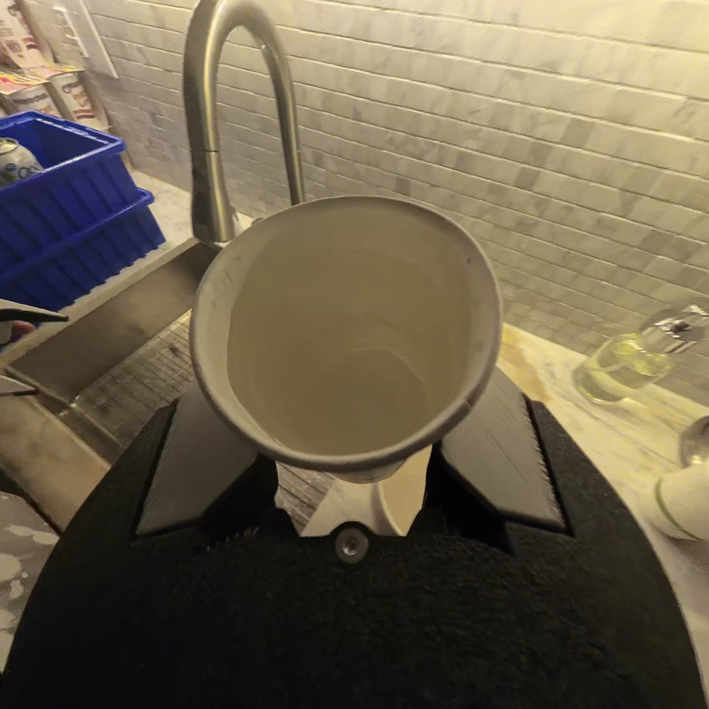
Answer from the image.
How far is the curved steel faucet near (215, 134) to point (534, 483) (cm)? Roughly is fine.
36 cm

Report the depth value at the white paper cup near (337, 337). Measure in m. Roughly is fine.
0.14 m

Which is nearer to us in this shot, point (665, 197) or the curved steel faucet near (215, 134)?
The curved steel faucet near (215, 134)

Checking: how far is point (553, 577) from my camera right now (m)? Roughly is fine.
0.05 m

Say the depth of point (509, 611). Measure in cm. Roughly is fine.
4 cm

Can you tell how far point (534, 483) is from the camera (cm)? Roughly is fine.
7 cm

